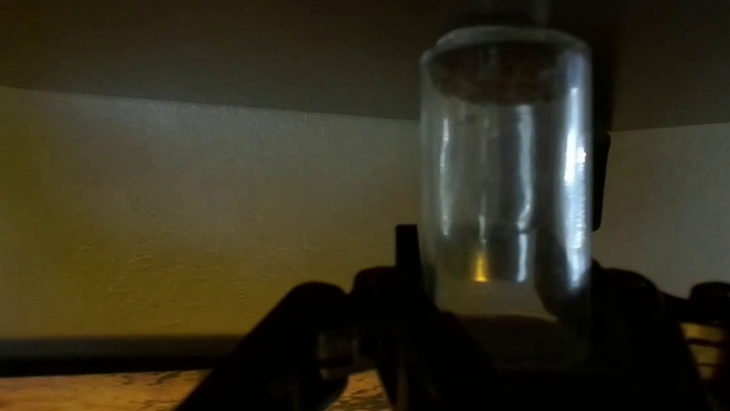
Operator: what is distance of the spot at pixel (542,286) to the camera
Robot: 11.5 centimetres
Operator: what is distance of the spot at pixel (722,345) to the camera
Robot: 10.8 centimetres
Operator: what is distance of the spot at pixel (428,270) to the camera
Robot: 12.5 centimetres
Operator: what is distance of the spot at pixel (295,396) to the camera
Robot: 10.0 centimetres
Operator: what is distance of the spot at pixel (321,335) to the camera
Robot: 10.9 centimetres
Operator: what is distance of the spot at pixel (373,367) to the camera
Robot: 12.3 centimetres
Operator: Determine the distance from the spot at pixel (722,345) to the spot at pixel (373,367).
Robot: 8.1 centimetres
